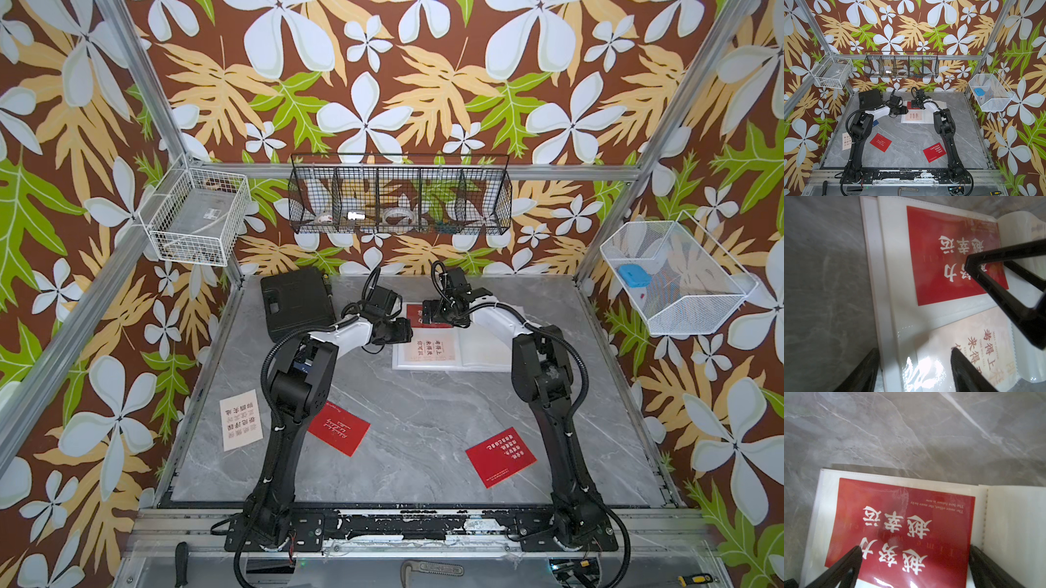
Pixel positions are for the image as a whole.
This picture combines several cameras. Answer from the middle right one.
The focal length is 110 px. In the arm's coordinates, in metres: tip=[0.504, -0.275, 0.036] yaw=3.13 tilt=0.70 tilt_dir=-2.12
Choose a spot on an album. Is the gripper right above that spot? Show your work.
Album: pixel (887, 281)
Spot straight below the gripper: (909, 350)
Error right in the picture ~ -0.023 m
Error up in the picture ~ 0.062 m
Picture right, in the arm's axes = (cos(yaw), sin(yaw)) = (cos(3.13), sin(3.13)) = (-1.000, 0.012)
Picture up, in the arm's axes = (-sin(yaw), cos(yaw)) = (-0.012, -1.000)
Move = error right * picture right + error up * picture up = -0.023 * (-1.000, 0.012) + 0.062 * (-0.012, -1.000) = (0.022, -0.062) m
New position = tip + move = (0.504, -0.275) + (0.022, -0.062) = (0.526, -0.337) m
Distance to move = sqrt(0.022**2 + (-0.062)**2) = 0.066 m
Lined up (within 0.02 m)? 0.066 >= 0.02, so no
